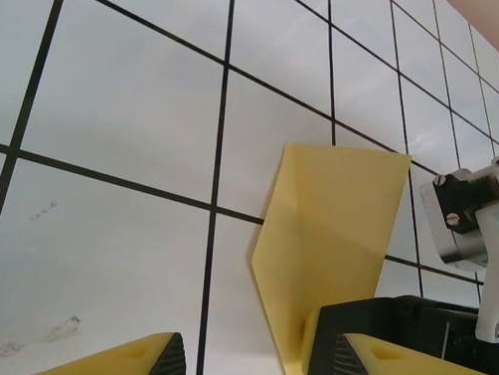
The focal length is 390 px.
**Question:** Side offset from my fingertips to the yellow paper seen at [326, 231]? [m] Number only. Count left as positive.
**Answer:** -0.047

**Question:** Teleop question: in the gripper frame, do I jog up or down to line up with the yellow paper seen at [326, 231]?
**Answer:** down

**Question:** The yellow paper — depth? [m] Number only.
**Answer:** 0.269

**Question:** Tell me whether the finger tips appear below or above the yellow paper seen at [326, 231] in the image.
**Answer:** below

